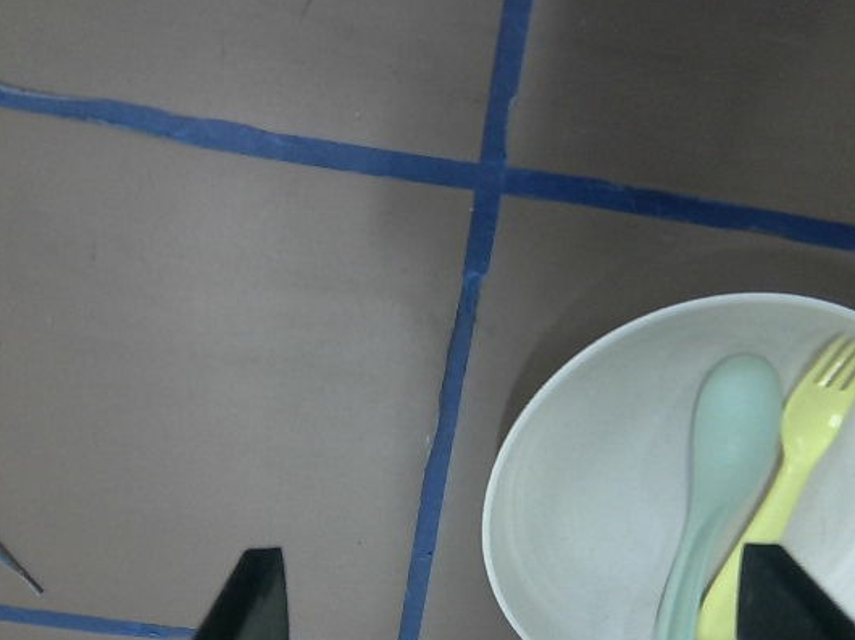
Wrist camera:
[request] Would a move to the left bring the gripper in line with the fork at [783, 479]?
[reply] no
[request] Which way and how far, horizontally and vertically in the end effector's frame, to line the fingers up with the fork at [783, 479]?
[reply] right by 12.2cm, then down by 3.6cm
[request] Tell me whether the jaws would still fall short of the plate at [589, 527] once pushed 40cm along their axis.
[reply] no
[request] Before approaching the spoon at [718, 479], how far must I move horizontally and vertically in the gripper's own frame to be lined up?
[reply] right by 9.6cm, then down by 3.7cm
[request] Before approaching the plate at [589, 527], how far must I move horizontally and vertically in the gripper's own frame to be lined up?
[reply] right by 4.5cm, then down by 6.6cm
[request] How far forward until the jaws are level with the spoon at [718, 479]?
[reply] 15.7cm
